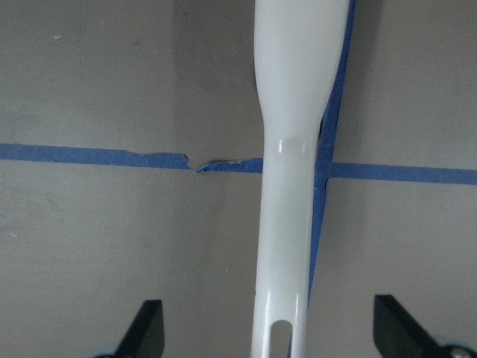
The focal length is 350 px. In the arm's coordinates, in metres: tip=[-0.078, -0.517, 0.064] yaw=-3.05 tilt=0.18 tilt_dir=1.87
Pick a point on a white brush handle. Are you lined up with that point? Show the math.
White brush handle: pixel (299, 33)
Where the gripper would land: (265, 304)
Gap right in the image ≈ 0.017 m
Gap up in the image ≈ 0.119 m
Image right, in the arm's axes = (cos(yaw), sin(yaw)) = (cos(-3.05), sin(-3.05)) = (-0.996, -0.091)
Image up, in the arm's axes = (-sin(yaw), cos(yaw)) = (0.091, -0.996)
Move = gap right * image right + gap up * image up = 0.017 * (-0.996, -0.091) + 0.119 * (0.091, -0.996) = (-0.006, -0.120) m
Target = tip + move = (-0.078, -0.517) + (-0.006, -0.120) = (-0.084, -0.637) m
Length of the move = sqrt((-0.006)^2 + (-0.120)^2) = 0.120 m
Lined up (within 0.02 m)? 0.120 >= 0.02, so no
